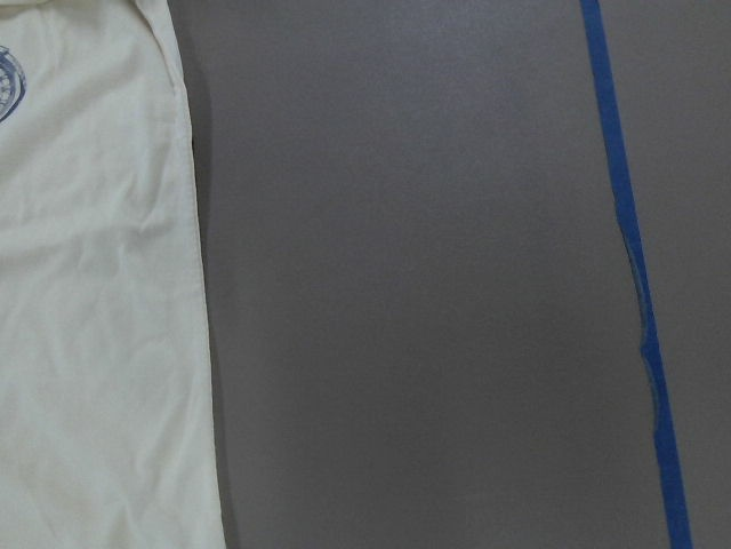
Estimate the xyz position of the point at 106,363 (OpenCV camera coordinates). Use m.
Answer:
(-0.135, 0.047, 0.275)

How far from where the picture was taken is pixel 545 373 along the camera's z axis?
25.9 centimetres

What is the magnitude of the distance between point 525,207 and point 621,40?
0.345 feet

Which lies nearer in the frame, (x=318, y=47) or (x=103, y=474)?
(x=103, y=474)

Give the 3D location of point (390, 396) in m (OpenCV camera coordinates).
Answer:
(0.012, 0.062, 0.263)

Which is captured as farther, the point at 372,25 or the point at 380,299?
the point at 372,25

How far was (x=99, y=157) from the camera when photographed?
0.291 meters

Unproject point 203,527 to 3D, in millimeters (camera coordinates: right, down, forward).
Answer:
(-79, 124, 256)

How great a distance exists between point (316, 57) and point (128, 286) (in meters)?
0.161

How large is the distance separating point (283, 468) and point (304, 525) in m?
0.029

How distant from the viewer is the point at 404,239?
0.274m

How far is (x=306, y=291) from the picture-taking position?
274mm

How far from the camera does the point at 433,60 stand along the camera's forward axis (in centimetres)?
28.7

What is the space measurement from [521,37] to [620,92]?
0.196ft

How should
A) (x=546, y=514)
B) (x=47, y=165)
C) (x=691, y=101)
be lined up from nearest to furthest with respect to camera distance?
(x=546, y=514)
(x=691, y=101)
(x=47, y=165)

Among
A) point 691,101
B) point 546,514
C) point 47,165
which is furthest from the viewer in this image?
point 47,165

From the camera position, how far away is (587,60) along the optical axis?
28.0 cm

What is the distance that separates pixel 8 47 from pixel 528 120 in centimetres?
29.9

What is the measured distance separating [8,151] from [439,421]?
278 mm

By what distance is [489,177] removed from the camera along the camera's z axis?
10.84 inches

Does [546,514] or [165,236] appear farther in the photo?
[165,236]

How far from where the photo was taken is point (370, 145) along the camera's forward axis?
283mm

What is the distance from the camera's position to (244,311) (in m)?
0.275
